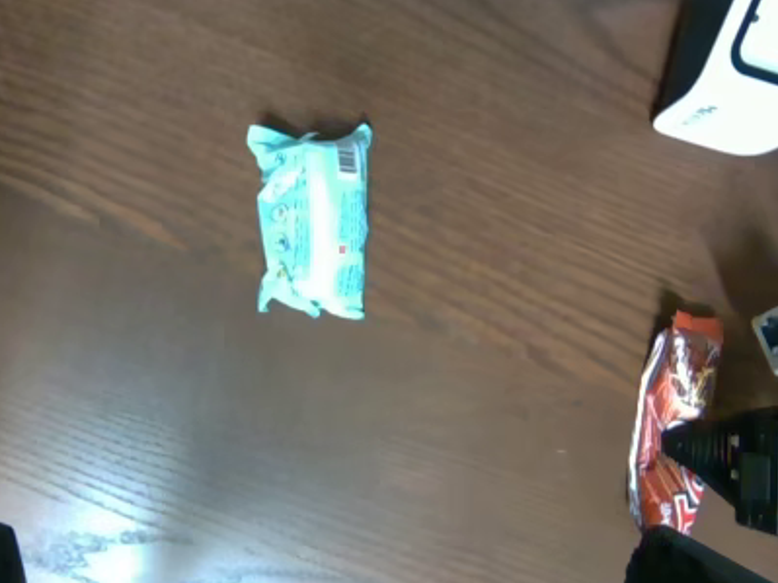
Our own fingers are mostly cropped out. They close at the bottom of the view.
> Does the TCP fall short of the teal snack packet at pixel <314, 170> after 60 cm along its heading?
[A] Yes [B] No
B
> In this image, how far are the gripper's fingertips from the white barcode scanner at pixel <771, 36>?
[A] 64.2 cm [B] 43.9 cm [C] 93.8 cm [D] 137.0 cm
B
